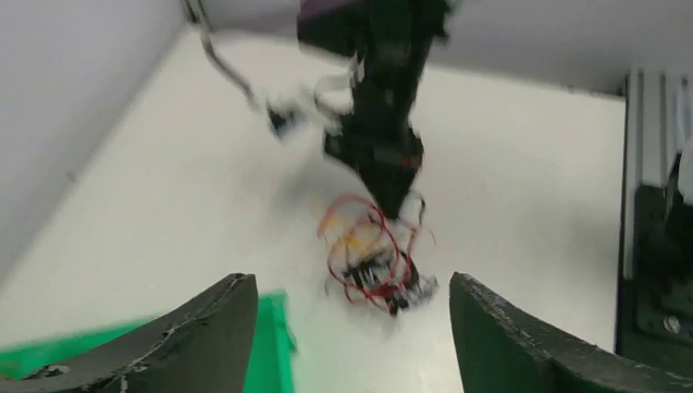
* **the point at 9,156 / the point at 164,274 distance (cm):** 23.6
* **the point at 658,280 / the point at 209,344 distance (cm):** 55.9
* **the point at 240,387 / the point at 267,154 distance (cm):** 54.7
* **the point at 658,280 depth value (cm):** 50.9
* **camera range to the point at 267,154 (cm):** 65.9
